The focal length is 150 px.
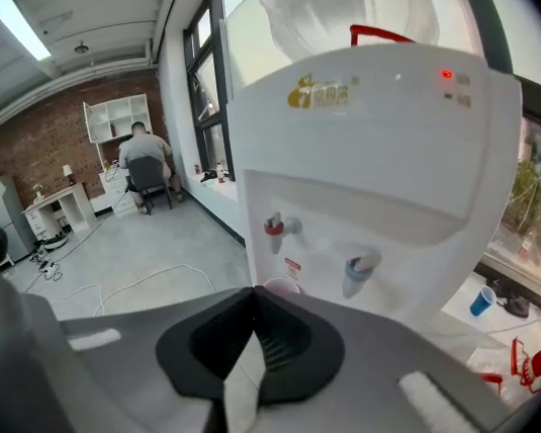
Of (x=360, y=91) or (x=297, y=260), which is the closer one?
(x=360, y=91)

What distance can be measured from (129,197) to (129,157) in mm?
893

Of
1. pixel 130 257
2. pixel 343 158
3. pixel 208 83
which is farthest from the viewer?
pixel 208 83

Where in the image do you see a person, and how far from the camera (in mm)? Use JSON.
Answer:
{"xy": [141, 143], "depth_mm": 1307}

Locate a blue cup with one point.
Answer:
(481, 300)

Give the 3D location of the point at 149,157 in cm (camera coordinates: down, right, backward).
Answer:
(-71.0, -143.9, -141.4)

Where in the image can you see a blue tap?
[360, 264]

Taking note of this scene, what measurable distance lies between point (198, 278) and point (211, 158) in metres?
1.755

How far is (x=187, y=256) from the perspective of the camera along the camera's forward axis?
1.106 metres

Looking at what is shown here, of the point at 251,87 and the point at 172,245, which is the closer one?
the point at 251,87

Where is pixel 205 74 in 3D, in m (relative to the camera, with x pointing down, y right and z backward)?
(-1.796, -0.768, -1.367)

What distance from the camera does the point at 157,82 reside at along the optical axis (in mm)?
1732

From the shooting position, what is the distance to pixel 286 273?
276mm

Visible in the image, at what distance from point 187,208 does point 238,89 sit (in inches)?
61.70

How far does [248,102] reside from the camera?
0.145 meters

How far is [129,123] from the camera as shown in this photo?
1.665 m

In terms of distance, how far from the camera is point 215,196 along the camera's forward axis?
1.323m

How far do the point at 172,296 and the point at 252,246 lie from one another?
882 millimetres

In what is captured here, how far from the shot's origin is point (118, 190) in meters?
1.651

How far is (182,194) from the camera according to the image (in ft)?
7.162
